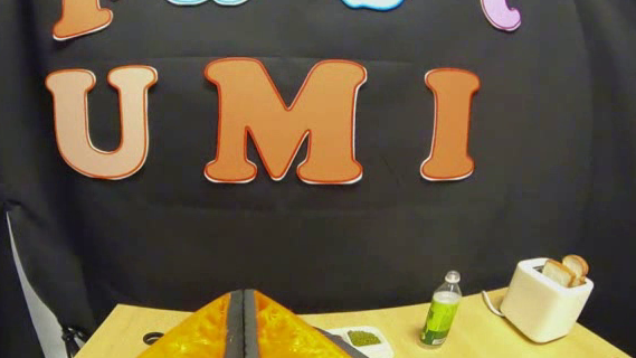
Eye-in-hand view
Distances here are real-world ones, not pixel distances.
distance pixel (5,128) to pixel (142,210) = 51.5 centimeters
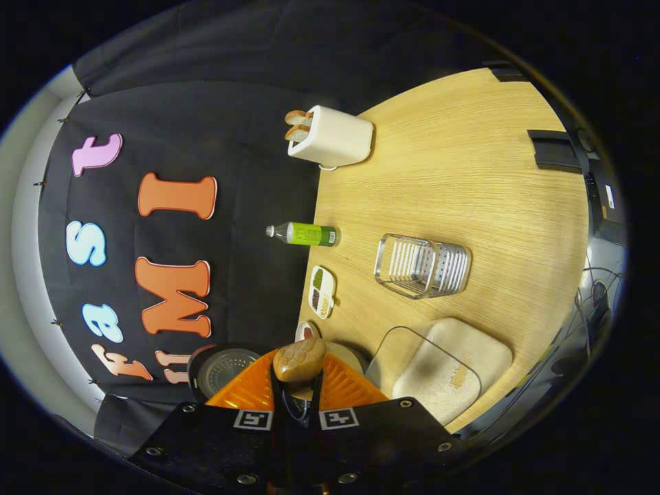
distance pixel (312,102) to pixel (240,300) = 96.7 centimeters
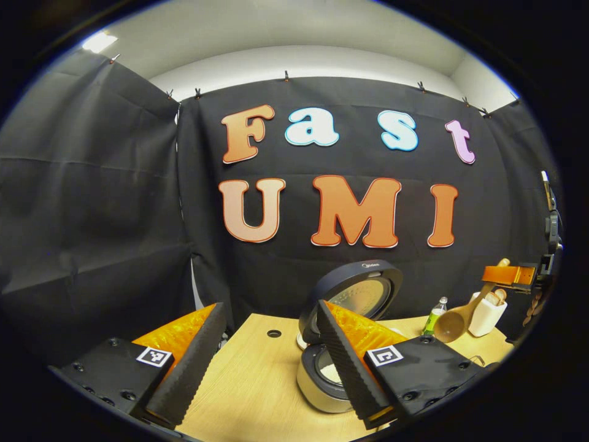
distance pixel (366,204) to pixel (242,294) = 82.0 centimeters
